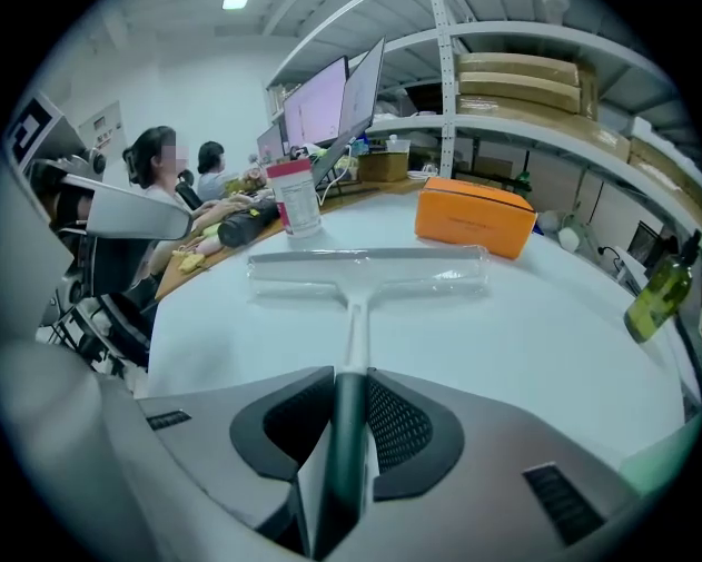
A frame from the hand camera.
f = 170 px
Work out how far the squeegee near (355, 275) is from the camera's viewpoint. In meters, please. 0.163 m
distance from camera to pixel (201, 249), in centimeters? 25.1 cm
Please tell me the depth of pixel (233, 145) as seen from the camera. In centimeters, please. 149.8 cm
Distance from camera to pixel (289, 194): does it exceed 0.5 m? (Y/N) N
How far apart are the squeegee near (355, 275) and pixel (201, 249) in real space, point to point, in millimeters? 304 mm
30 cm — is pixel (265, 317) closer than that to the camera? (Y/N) Y
